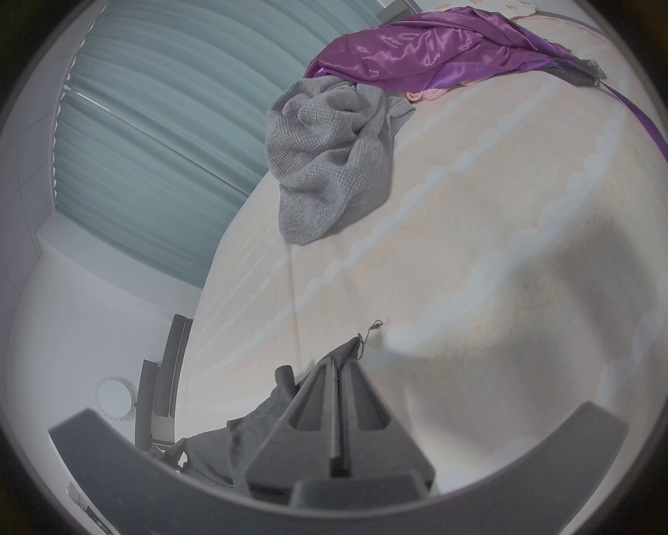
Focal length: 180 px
- distant one of the point at (x=370, y=124), the point at (x=251, y=257): The point at (x=251, y=257)
- distant one of the point at (x=480, y=344), the point at (x=253, y=164): The point at (x=253, y=164)
- distant one of the point at (x=445, y=210), the point at (x=375, y=159): The point at (x=375, y=159)
- distance from camera to the point at (x=363, y=238): 14.6 cm
- Distance (the point at (x=363, y=238), the point at (x=375, y=159)): 7.2 cm
